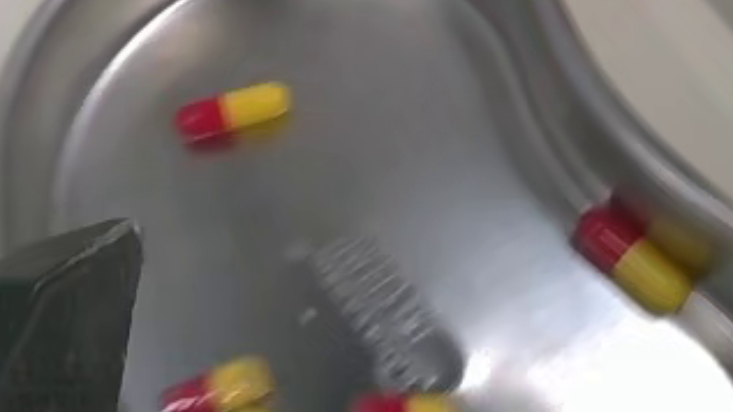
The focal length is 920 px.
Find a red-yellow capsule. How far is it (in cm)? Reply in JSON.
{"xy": [613, 241], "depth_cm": 15.8}
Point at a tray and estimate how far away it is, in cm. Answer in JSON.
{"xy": [375, 241], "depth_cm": 16.8}
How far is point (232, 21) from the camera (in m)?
0.189
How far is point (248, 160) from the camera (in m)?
0.178
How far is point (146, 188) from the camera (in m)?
0.176
